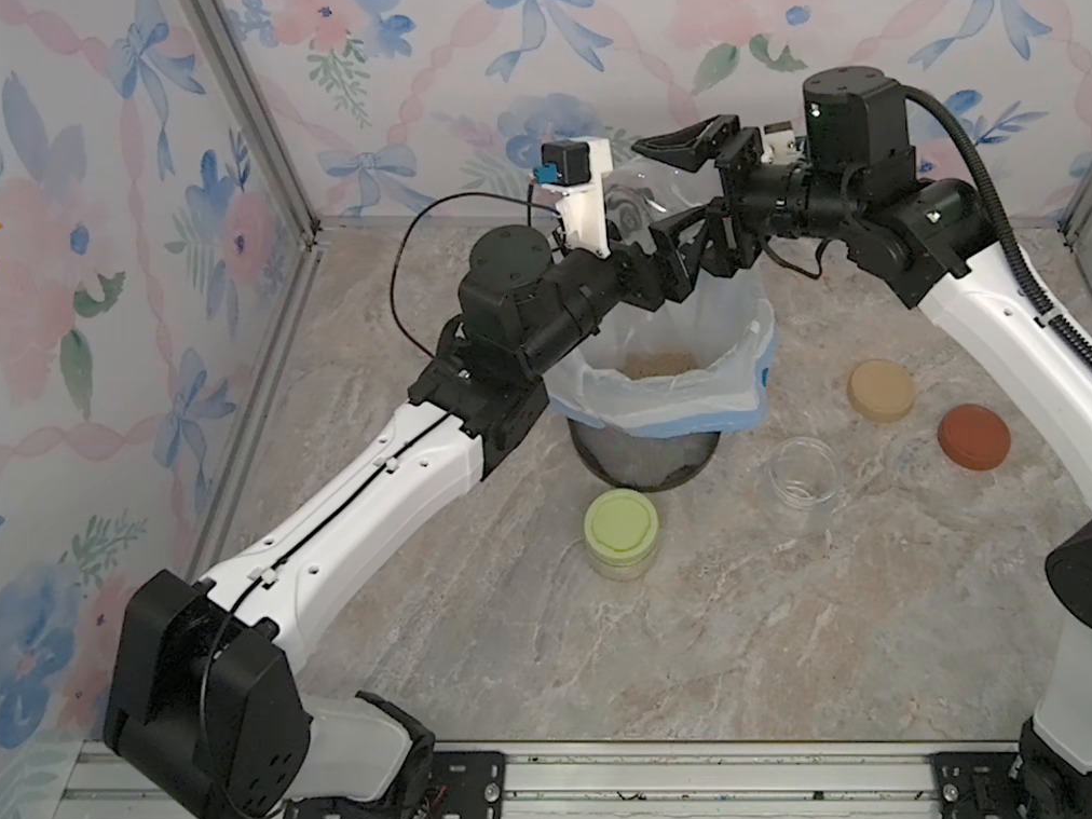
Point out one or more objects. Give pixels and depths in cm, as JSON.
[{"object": "glass jar with rice", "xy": [808, 473], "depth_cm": 97.1}, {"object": "green lid jar", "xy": [619, 529], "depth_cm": 85.8}]
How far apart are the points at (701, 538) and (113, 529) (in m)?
0.619
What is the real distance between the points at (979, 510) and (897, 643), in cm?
19.6
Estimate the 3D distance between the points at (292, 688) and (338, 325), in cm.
75.7
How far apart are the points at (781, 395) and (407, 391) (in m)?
0.592
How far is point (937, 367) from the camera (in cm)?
107.5
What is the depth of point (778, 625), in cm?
85.9
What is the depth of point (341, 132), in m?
1.139
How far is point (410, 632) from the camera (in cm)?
85.6
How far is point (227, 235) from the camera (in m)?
1.069
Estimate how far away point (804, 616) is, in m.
0.869
